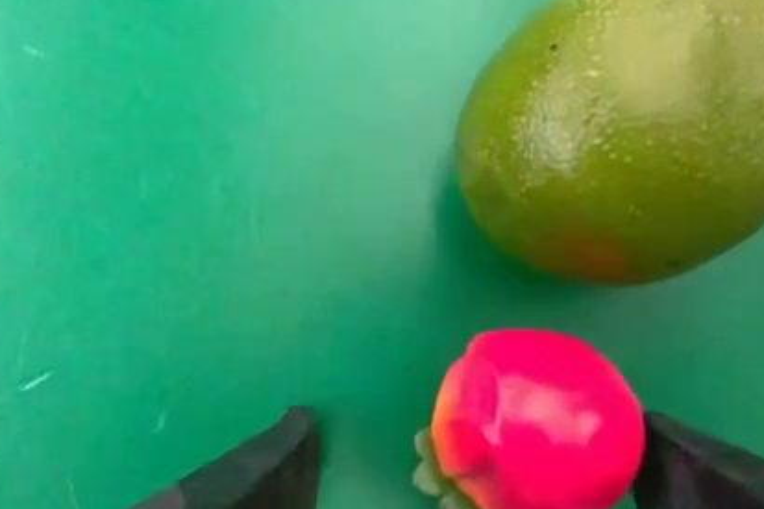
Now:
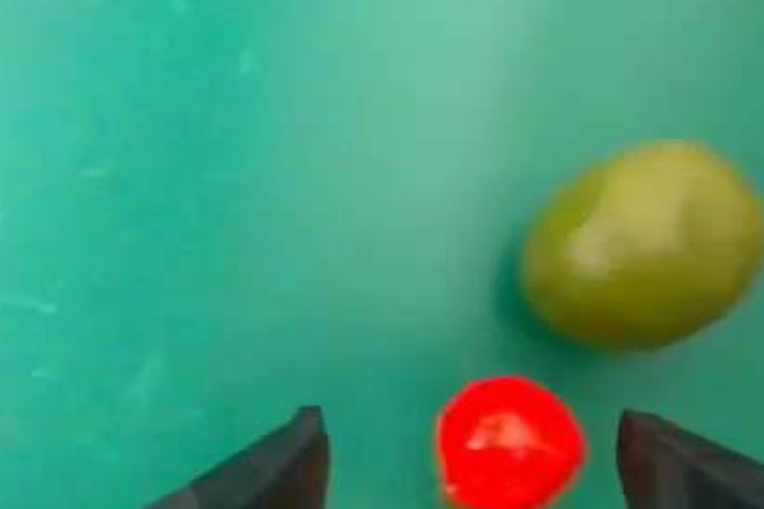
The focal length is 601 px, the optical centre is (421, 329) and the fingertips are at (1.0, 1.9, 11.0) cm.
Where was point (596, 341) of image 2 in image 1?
[574, 270]
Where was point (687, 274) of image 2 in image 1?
[704, 155]
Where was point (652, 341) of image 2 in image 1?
[659, 264]
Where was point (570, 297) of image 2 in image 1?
[527, 203]
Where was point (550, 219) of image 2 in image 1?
[494, 85]
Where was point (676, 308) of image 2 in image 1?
[690, 210]
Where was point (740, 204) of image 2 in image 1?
out of view
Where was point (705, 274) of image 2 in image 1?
[732, 156]
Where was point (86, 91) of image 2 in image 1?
out of view
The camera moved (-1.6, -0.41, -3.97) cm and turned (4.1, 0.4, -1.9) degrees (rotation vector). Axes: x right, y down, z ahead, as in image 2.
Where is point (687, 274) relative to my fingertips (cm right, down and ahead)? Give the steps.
In image 1: (704, 155)
Lens distortion: small
Corrected for the turn = (704, 155) rotated by (-4.1, -0.4, 1.9) degrees = (699, 210)
Shift in y = 210 - 274 = -64 px
Pixels from centre = 210 - 329 = -119 px
Depth = (focal length × move down - pixels from centre × move ahead) / shift = (601 × (-0.41) - (-119) × (-3.97)) / (-64) = (-246.41 - 472.43) / (-64) = -718.84 / (-64) = 11.2 cm
Right of the camera = (x - centre x) × depth / focal length = (687 - 421) × 11.2 / 601 = 5.0 cm
Down from the camera = (y - centre y) × depth / focal length = (274 - 329) × 11.2 / 601 = -1.0 cm
Offset = (right, down, depth) - fingertips = (5.0, -1.0, 11.2) - (1.0, 1.9, 11.0) = (4.0, -2.9, 0.2) cm
Between the fingers? no
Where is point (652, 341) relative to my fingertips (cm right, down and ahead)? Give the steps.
In image 1: (659, 264)
Lens distortion: small
Corrected for the turn = (659, 264) rotated by (-4.1, -0.4, 1.9) degrees = (654, 315)
Shift in y = 315 - 341 = -26 px
Pixels from centre = 315 - 329 = -14 px
Depth = (focal length × move down - pixels from centre × move ahead) / shift = (601 × (-0.41) - (-14) × (-3.97)) / (-26) = (-246.41 - 55.58) / (-26) = -301.99 / (-26) = 11.6 cm
Right of the camera = (x - centre x) × depth / focal length = (652 - 421) × 11.6 / 601 = 4.5 cm
Down from the camera = (y - centre y) × depth / focal length = (341 - 329) × 11.6 / 601 = 0.2 cm
Offset = (right, down, depth) - fingertips = (4.5, 0.2, 11.6) - (1.0, 1.9, 11.0) = (3.5, -1.7, 0.6) cm
Between the fingers? maybe
